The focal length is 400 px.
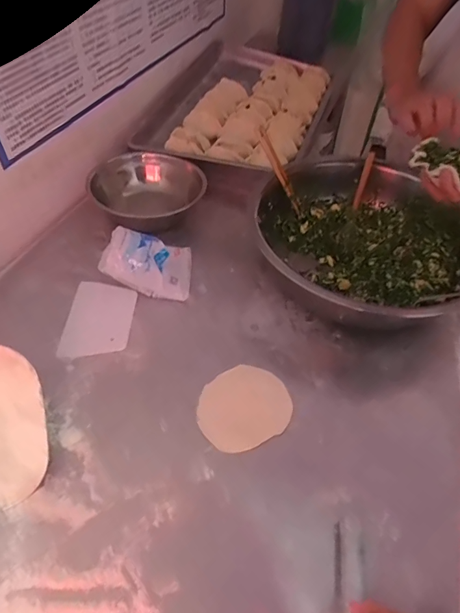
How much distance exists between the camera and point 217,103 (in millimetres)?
997

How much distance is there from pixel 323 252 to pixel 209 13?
33.27 inches

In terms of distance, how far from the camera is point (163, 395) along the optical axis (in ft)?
1.93

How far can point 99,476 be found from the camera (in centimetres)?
50.8

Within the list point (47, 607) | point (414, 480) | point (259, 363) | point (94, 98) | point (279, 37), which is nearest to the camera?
point (47, 607)

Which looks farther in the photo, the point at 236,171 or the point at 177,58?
the point at 177,58

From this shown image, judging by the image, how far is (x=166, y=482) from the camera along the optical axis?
50.7 centimetres

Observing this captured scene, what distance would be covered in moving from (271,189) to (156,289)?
0.29 metres

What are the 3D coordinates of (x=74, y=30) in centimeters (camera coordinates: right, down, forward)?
(-27.7, -49.2, 72.0)

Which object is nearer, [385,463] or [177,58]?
[385,463]

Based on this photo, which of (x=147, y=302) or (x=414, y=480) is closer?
(x=414, y=480)

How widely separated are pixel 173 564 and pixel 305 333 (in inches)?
14.88

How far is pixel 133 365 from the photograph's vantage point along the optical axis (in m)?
0.62

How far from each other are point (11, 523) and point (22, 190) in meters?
0.53

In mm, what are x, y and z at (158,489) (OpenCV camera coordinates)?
(-88, 227, 500)

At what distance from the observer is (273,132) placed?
953 millimetres

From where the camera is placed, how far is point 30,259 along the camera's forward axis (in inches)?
27.72

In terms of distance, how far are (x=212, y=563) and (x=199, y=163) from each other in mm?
716

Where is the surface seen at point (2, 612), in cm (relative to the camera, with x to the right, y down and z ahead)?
(-23.5, 31.6, 41.7)

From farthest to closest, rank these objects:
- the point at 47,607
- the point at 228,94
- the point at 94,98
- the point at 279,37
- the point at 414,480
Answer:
the point at 279,37
the point at 228,94
the point at 94,98
the point at 414,480
the point at 47,607

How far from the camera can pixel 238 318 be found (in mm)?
682

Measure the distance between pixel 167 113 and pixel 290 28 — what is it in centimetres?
66.0

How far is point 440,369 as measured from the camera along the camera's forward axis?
0.61 m
